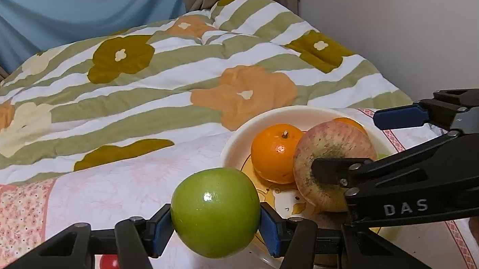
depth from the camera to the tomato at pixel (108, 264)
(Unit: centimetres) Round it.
19 centimetres
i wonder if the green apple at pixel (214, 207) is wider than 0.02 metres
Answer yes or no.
yes
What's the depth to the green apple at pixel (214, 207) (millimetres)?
118 millimetres
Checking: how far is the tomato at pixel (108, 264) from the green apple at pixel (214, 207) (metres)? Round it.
0.14 metres
